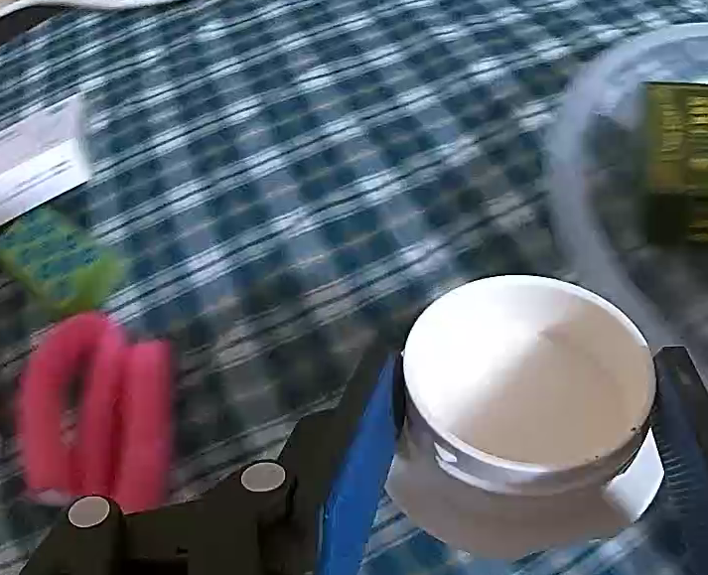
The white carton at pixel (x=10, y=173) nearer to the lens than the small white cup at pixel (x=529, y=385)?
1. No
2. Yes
1. No
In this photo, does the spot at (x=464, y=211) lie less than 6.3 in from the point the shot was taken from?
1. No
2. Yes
1. No
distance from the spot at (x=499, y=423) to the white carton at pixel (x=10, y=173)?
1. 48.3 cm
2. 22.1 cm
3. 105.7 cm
2. 22.1 cm
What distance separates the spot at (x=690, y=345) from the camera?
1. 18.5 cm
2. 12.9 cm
1. 18.5 cm
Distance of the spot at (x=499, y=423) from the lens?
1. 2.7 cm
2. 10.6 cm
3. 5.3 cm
2. 10.6 cm
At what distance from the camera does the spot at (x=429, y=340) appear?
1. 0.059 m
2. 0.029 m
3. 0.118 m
3. 0.118 m
